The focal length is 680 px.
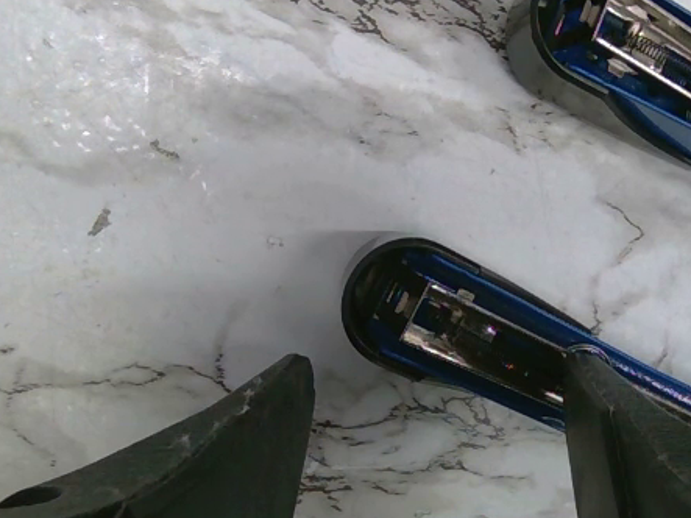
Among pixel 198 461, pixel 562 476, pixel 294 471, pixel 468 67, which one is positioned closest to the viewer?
pixel 198 461

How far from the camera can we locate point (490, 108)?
0.157m

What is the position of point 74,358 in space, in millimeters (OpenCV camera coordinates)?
(-56, 21, 153)

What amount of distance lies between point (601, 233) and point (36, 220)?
0.127 meters

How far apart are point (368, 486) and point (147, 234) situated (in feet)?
0.259

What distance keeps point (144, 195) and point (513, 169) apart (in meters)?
0.082

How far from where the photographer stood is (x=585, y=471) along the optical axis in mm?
116

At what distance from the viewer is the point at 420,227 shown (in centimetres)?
15.9

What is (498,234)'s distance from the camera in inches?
6.38

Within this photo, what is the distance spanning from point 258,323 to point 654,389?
9.9 centimetres

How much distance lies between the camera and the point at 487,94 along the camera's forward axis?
0.513ft

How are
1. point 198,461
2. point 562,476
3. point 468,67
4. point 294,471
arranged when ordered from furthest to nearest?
point 562,476 > point 468,67 > point 294,471 > point 198,461

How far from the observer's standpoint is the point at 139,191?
0.150 m

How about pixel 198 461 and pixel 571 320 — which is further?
pixel 571 320

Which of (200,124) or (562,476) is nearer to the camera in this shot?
(200,124)

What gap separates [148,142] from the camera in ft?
0.487

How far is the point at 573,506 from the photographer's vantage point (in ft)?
0.586

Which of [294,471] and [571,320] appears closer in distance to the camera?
[294,471]

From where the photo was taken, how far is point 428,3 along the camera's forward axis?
15.1 cm

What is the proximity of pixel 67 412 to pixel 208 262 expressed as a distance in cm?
4.3

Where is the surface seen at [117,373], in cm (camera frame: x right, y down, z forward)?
(-4.8, 2.5, 15.5)

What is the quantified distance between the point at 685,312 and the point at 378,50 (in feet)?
0.355

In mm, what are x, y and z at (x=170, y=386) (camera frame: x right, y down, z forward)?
(-37, 28, 157)
